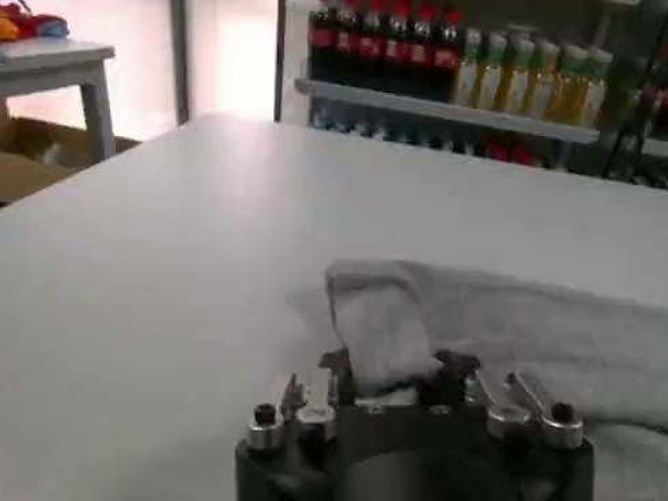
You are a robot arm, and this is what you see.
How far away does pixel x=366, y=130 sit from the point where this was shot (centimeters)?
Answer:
Estimated at 134.5 cm.
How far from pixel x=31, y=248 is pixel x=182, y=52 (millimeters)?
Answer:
The distance is about 1918 mm.
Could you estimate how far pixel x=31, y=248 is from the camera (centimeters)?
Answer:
27.0 cm from the camera.
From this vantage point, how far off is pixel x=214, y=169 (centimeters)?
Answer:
Roughly 38.9 cm.
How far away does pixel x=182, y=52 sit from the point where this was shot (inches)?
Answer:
It's 76.4 in away.
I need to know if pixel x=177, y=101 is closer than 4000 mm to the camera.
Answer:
yes
